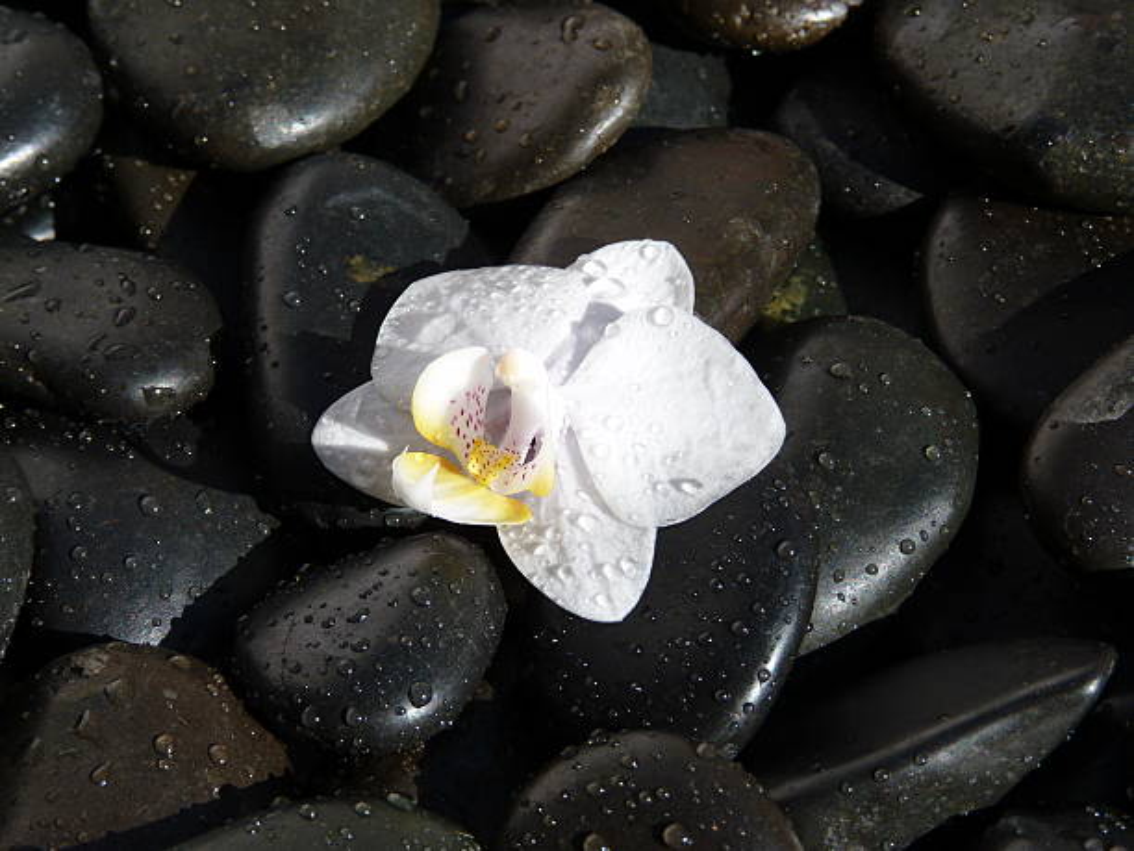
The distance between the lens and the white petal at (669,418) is 13 inches.
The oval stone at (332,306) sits 14 inches from the camera.
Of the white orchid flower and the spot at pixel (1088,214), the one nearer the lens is the white orchid flower.
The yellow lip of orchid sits 13 inches from the camera.
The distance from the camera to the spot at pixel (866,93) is 16 inches.
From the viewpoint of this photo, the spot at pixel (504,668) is 14 inches away.
